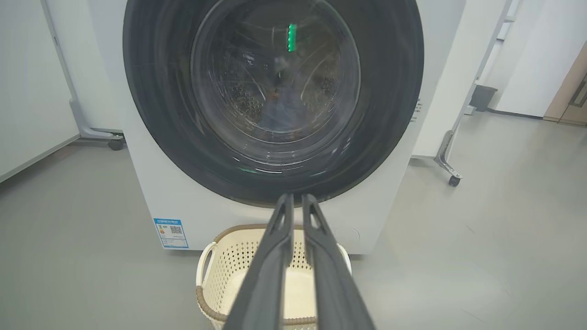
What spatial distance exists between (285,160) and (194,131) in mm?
175

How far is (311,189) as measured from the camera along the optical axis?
1.434ft

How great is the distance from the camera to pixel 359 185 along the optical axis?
45.9 cm

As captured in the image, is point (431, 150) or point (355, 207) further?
point (431, 150)

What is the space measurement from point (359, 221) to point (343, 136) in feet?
0.704

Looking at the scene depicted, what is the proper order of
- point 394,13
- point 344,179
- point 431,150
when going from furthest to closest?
point 431,150 > point 344,179 > point 394,13

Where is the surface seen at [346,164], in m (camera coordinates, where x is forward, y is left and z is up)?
(0.411, -0.096, 0.021)

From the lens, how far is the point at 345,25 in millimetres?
338

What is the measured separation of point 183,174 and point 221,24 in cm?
28.0

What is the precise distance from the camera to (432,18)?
311 millimetres

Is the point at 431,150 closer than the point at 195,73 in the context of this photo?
No

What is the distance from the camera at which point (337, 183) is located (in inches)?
16.77

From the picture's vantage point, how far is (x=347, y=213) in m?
0.503

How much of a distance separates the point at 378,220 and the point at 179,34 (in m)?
0.516

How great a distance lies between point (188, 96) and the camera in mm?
374

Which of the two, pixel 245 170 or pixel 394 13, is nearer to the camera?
pixel 394 13

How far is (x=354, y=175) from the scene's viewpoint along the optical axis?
0.414 metres

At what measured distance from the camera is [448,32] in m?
0.314

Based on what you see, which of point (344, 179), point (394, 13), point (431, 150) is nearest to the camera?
point (394, 13)

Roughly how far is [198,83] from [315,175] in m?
0.262

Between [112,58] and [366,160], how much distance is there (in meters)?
0.443

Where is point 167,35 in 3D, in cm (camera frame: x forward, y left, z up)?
(30.9, 18.1, 20.0)

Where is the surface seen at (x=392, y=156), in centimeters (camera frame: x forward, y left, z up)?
(42.2, -18.5, 3.7)
